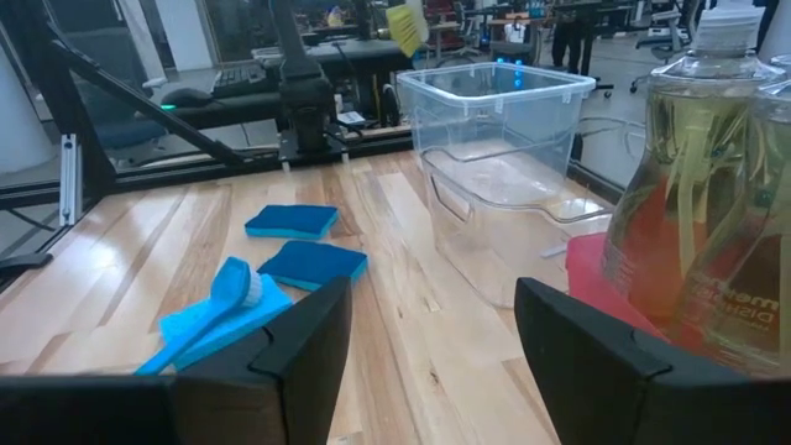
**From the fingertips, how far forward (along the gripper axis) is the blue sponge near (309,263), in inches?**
Around 11.2 inches

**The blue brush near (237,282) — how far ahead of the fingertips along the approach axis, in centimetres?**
Around 22.1 centimetres

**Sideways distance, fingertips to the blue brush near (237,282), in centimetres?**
Left: 15.2 centimetres

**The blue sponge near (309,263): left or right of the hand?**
Left

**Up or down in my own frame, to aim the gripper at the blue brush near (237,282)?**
Down

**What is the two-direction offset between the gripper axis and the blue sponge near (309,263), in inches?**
Left: 4.0 inches, then down: 5.2 inches

